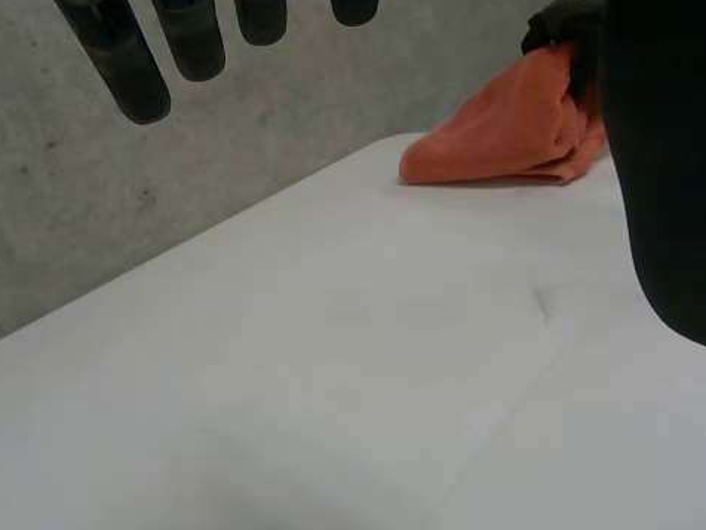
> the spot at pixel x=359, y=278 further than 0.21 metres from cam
yes
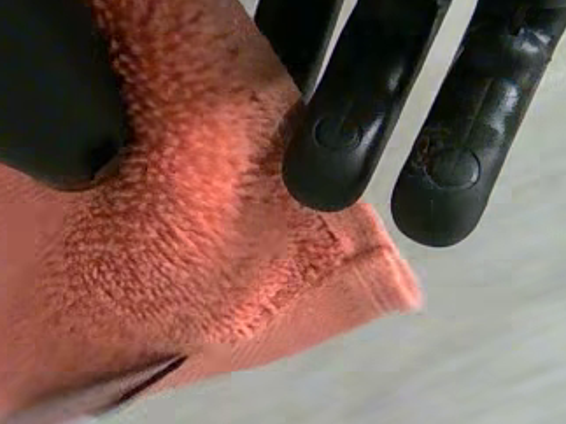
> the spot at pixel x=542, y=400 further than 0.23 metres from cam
yes
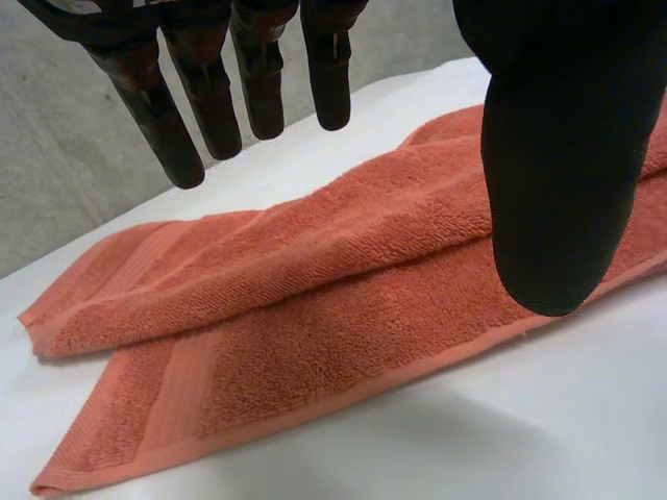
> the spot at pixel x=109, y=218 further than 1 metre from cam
no
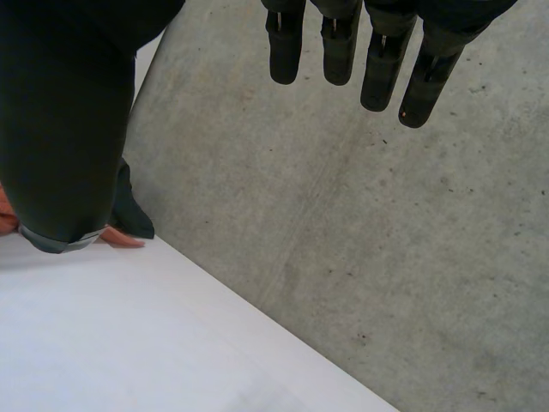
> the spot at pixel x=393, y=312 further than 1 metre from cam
no
